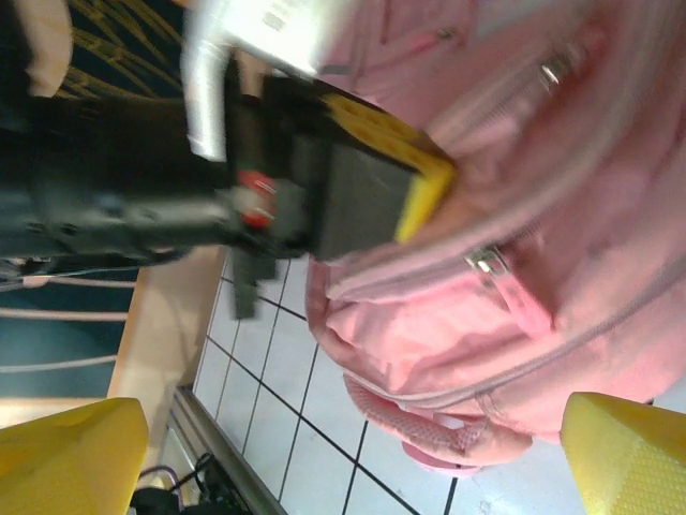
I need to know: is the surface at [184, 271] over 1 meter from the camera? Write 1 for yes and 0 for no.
0
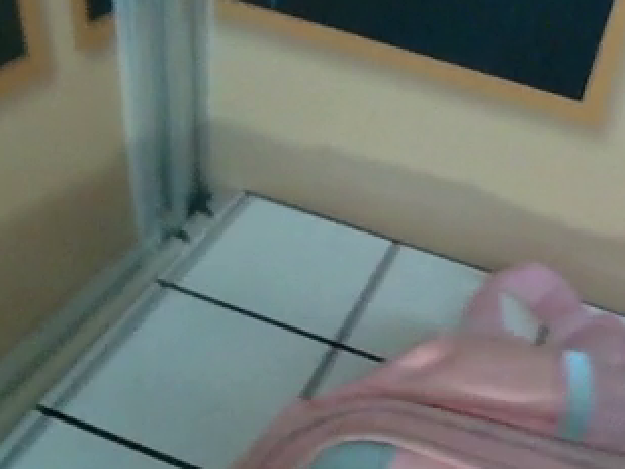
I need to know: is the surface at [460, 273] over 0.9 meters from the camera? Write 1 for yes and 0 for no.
0
